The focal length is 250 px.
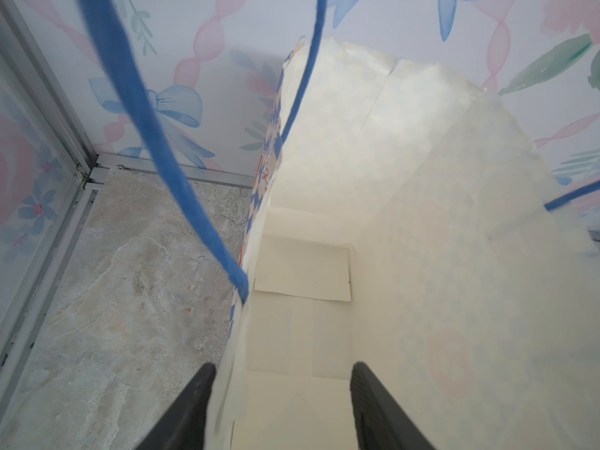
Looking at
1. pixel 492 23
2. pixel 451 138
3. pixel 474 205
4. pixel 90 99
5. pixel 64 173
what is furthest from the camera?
pixel 64 173

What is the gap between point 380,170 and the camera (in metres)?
0.271

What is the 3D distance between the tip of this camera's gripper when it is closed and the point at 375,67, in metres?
0.194

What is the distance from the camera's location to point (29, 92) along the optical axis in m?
0.302

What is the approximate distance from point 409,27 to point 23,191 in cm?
51.4

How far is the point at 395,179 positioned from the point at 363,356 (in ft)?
0.684

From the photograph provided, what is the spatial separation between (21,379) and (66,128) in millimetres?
307

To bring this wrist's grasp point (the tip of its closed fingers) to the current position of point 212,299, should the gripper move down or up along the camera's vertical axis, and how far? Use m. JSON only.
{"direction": "down", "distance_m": 0.044}

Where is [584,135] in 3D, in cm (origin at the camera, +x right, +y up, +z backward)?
(45.9, 13.6, -43.2)

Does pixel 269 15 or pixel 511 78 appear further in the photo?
pixel 511 78

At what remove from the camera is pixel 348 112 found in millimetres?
221

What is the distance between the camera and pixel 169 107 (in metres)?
0.359

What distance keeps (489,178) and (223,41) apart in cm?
30.0

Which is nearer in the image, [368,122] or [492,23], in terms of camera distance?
[368,122]

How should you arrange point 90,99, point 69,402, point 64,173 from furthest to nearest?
point 64,173 > point 90,99 > point 69,402

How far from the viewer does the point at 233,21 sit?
0.904 ft

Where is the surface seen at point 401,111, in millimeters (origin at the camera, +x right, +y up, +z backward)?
(84, 88, -217)

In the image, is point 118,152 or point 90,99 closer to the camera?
point 90,99

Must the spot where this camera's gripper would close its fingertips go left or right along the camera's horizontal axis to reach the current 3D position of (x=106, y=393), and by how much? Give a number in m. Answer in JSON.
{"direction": "left", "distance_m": 0.209}

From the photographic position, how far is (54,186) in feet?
1.220

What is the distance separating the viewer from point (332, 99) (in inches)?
8.28

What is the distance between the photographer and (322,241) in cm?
39.5

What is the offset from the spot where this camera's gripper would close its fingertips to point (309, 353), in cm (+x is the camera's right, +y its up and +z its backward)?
(1.6, -10.6, -23.5)

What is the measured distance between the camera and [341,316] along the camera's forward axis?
0.359 m

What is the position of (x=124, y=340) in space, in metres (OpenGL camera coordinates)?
(-0.211, -0.130, -0.290)

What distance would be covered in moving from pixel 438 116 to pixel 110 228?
0.416 metres

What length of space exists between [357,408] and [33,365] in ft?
1.202
